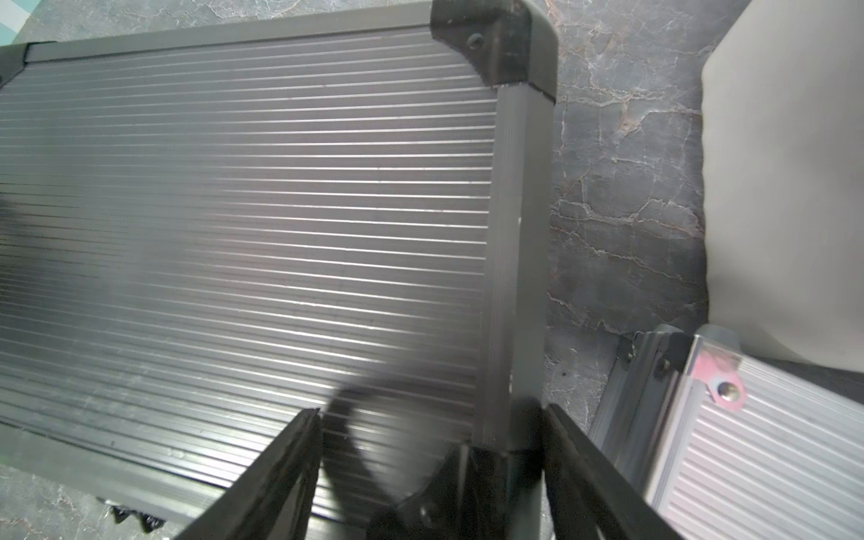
What is the two-direction offset between the gripper axis and the smaller silver case at (x=757, y=448)?
Options: left: 0.11 m, down: 0.01 m | right: 0.11 m, down: 0.01 m
-> right: 0.11 m, down: 0.01 m
Estimate how far from the lens the smaller silver case at (x=757, y=448) is.
Options: 0.10 m | 0.15 m
-> 0.10 m
